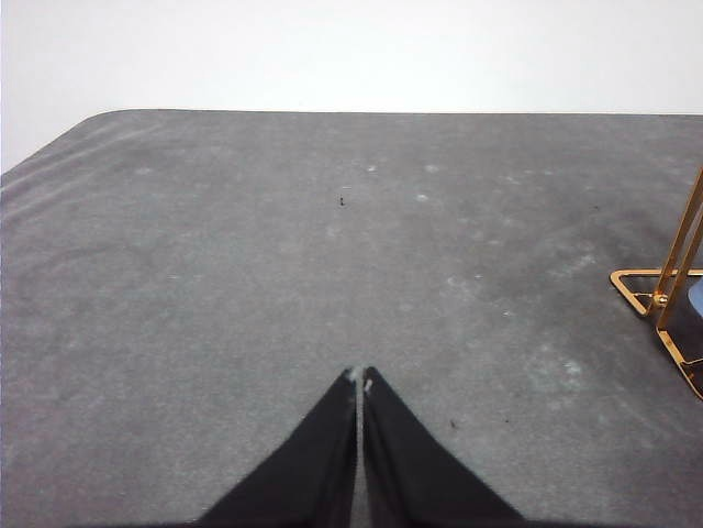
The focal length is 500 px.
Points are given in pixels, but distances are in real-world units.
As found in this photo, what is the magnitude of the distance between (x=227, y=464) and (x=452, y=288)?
19.1cm

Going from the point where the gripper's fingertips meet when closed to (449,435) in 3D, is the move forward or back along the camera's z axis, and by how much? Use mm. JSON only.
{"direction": "forward", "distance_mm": 127}

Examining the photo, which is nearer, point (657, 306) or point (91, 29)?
point (657, 306)

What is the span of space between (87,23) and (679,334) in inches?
29.31

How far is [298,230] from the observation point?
425 mm

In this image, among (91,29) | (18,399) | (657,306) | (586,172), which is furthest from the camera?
(91,29)

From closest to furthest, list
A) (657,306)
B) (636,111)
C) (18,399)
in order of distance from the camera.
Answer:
(18,399) → (657,306) → (636,111)

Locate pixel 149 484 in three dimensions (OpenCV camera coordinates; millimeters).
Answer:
(-95, 100, 228)

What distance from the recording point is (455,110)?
707 millimetres

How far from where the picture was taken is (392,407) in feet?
0.327

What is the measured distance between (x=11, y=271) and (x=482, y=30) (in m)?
0.589

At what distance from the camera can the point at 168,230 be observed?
424 mm

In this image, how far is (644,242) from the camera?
41.2 centimetres

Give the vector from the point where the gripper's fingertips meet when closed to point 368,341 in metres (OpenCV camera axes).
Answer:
(0.004, 0.018, 0.185)

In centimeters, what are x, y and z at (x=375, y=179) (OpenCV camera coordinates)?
(1.6, -8.7, 51.5)

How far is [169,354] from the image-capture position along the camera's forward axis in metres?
0.298

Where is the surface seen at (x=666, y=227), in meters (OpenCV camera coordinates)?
(0.264, -0.032, 0.432)

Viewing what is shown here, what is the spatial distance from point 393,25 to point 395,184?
10.64 inches

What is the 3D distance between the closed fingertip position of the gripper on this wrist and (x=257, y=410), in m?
0.157

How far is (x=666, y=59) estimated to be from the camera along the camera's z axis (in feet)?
2.186

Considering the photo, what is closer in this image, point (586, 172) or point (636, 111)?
point (586, 172)

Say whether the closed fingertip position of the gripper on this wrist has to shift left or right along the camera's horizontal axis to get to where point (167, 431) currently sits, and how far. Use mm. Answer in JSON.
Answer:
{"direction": "left", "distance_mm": 98}

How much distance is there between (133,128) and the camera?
65.0cm

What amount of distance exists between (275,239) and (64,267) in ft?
0.517

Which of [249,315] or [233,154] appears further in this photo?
[233,154]

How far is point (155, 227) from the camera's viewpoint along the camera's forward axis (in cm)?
43.0

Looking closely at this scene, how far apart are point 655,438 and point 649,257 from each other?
18.7 cm
